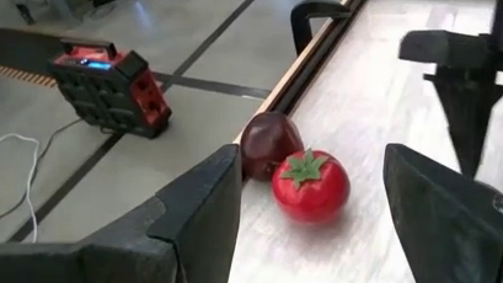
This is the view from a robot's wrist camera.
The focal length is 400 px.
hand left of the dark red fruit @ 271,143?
no
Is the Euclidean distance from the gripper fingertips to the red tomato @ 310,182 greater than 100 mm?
yes
